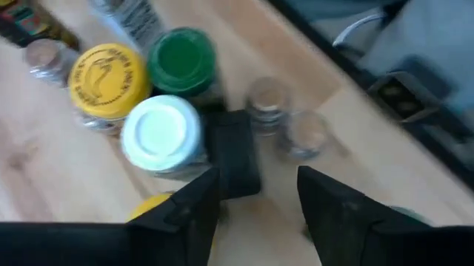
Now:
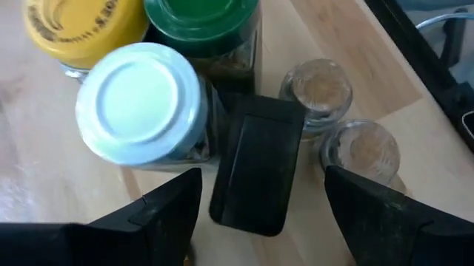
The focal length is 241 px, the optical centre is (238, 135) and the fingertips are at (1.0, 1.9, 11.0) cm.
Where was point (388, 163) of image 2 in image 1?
[321, 133]
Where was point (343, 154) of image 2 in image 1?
[292, 135]
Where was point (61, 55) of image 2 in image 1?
[103, 113]
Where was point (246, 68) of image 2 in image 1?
[218, 95]
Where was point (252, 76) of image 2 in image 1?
[222, 99]
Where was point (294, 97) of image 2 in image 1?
[253, 106]
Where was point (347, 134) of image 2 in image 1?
[292, 121]
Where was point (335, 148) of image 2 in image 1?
[286, 133]
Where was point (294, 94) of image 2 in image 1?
[252, 104]
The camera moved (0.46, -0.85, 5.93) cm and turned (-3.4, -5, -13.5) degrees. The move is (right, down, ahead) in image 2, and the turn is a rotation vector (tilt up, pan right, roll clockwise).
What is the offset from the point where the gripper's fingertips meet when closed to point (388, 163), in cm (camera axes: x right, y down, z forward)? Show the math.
Match in image 1: (321, 133)
Lens distortion: small
Without the rotation = (321, 133) rotated by (3.4, 5, 13.5) degrees = (345, 141)
Disparity in x = 345 − 388 = -43 px
Pixels from centre = 345 − 238 = 107 px
Depth = (focal length × move right − pixels from centre × move ahead) ÷ disparity = (241 × 0.46 − 107 × 5.93) ÷ (-43) = (110.86 − 634.51) ÷ (-43) = -523.65 ÷ (-43) = 12.2 cm
Right of the camera = (x − centre x) × depth ÷ focal length = (388 − 238) × 12.2 ÷ 241 = 7.6 cm
Down from the camera = (y − centre y) × depth ÷ focal length = (163 − 135) × 12.2 ÷ 241 = 1.4 cm
Offset = (right, down, depth) − fingertips = (7.6, 1.4, 12.2) − (1.0, 1.9, 11.0) = (6.6, -0.5, 1.2) cm
Between the fingers? no
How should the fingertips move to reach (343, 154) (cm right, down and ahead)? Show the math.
Match in image 1: (292, 135)
Lens distortion: small
Without the rotation = (292, 135) rotated by (3.4, 5, 13.5) degrees = (315, 136)
Disparity in x = 315 − 343 = -28 px
Pixels from centre = 315 − 238 = 77 px
Depth = (focal length × move right − pixels from centre × move ahead) ÷ disparity = (241 × 0.46 − 77 × 5.93) ÷ (-28) = (110.86 − 456.61) ÷ (-28) = -345.75 ÷ (-28) = 12.3 cm
Right of the camera = (x − centre x) × depth ÷ focal length = (343 − 238) × 12.3 ÷ 241 = 5.4 cm
Down from the camera = (y − centre y) × depth ÷ focal length = (154 − 135) × 12.3 ÷ 241 = 1.0 cm
Offset = (right, down, depth) − fingertips = (5.4, 1.0, 12.3) − (1.0, 1.9, 11.0) = (4.4, -0.9, 1.3) cm
Between the fingers? no
